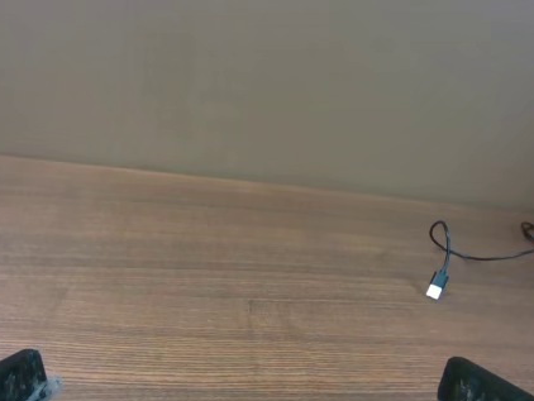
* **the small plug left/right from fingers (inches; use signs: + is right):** 8.3
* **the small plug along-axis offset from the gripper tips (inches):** 12.3
